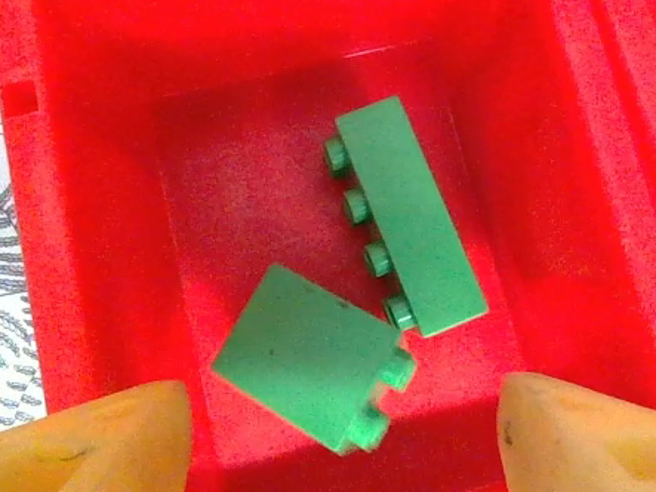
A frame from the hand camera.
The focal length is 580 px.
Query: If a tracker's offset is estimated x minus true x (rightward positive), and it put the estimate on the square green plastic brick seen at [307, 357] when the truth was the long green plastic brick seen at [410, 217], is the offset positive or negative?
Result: negative
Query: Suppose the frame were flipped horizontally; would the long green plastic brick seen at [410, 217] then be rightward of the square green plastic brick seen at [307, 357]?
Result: no
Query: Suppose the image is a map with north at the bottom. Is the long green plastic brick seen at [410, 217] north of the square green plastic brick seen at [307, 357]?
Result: no
